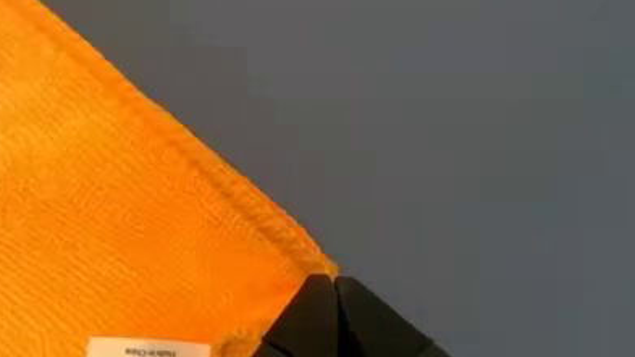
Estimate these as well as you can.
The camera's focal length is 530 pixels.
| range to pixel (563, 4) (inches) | 7 |
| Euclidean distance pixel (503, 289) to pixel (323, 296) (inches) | 3 |
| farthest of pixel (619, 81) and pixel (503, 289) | pixel (619, 81) |
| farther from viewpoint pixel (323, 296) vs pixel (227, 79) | pixel (227, 79) |
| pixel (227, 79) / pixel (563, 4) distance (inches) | 5 |
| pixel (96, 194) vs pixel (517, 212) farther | pixel (517, 212) |
